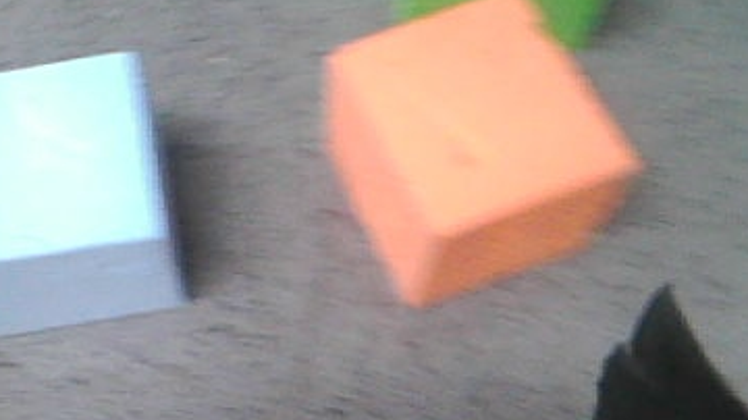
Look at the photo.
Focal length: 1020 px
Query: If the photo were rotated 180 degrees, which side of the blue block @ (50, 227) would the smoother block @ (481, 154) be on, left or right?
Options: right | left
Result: left
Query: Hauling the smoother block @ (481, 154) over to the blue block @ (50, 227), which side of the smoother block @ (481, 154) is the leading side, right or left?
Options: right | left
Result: left
